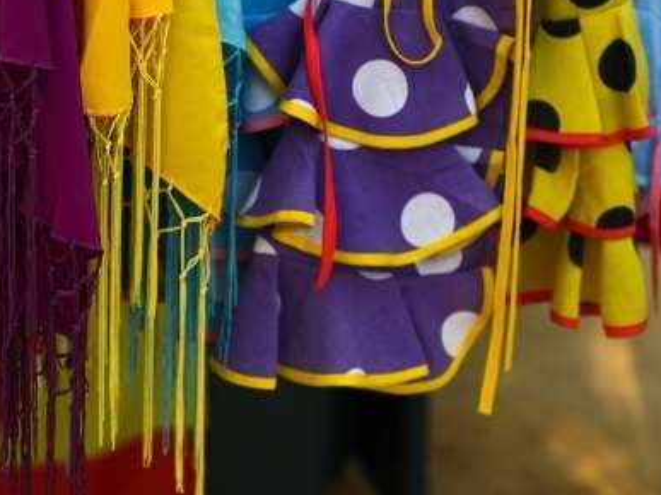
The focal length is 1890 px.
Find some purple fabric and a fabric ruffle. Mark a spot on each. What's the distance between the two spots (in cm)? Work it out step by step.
Purple fabric: pixel (373, 190), depth ≈ 130.9 cm
Fabric ruffle: pixel (352, 326), depth ≈ 132.0 cm
Difference in the image plane ≈ 9.6 cm
Depth difference = 132.0 − 130.9 = 1.1 cm
Distance = √(difference in the image plane² + depth difference²) = √(9.6² + 1.1²) = 9.7 cm
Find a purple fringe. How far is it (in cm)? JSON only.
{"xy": [7, 292], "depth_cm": 119.4}
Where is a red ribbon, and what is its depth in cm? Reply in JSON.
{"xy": [328, 137], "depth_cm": 129.3}
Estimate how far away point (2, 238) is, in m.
1.18
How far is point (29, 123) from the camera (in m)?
1.16
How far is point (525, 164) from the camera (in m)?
1.34
